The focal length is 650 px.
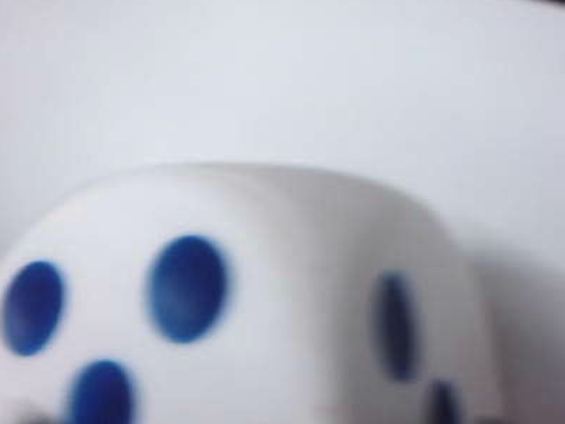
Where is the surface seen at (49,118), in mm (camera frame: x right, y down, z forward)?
(-95, -38, 269)

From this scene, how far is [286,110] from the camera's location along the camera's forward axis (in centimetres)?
21.0

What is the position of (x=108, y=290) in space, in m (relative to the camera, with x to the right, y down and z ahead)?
(-0.027, 0.012, 0.106)

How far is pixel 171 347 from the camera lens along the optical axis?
9.6cm

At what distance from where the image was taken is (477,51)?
7.11 inches

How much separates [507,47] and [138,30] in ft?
0.481

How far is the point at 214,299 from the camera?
3.76 inches

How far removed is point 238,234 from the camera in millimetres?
99

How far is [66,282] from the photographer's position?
11.1 centimetres

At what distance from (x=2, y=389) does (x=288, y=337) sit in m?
0.054

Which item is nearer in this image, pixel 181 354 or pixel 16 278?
pixel 181 354

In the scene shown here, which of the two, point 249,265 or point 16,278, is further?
point 16,278

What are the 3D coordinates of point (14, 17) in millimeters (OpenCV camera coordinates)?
(-122, -89, 300)

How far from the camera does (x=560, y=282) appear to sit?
0.154 m

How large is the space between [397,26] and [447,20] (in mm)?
16

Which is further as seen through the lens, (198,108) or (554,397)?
(198,108)

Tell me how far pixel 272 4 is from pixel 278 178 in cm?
13.1

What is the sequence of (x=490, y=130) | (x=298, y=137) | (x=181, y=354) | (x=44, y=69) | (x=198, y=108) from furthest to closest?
1. (x=44, y=69)
2. (x=198, y=108)
3. (x=298, y=137)
4. (x=490, y=130)
5. (x=181, y=354)

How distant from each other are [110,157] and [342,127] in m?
0.096

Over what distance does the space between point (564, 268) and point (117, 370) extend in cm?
10.8

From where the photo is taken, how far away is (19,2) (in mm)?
302

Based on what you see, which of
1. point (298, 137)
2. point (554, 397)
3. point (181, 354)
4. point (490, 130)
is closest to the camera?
point (181, 354)

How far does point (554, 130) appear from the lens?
164 mm
